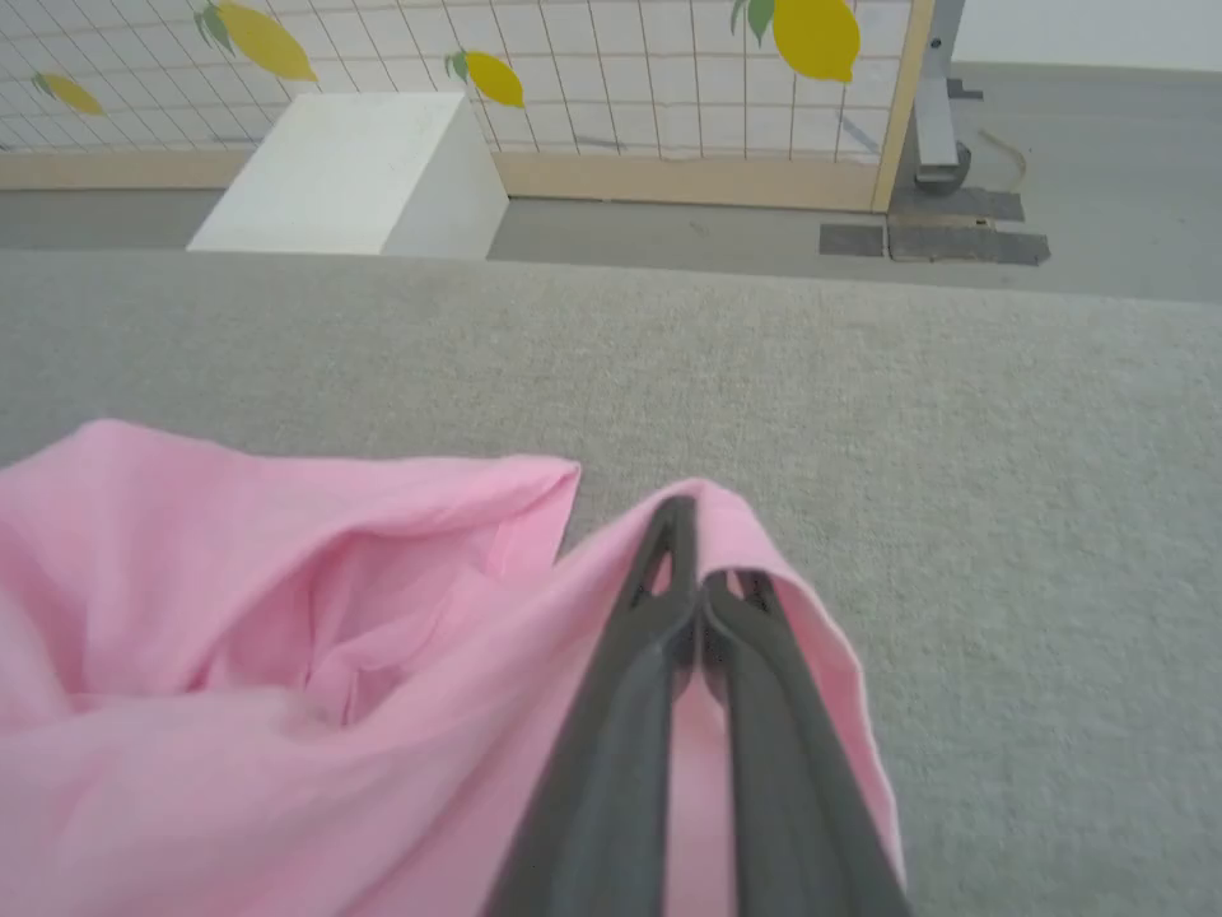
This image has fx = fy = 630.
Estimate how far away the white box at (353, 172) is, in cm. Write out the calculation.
Physical size ~ 27.7 cm
Edges: (242, 169), (499, 177)
Size in pixels = sqrt((499 - 242)**2 + (177 - 169)**2) = 257 px
Depth = focal length * physical size / size in pixels = 630 * 27.7 / 257 = 67.9 cm
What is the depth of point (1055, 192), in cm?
73.5
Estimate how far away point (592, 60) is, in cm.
63.9
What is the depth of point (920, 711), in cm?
15.3
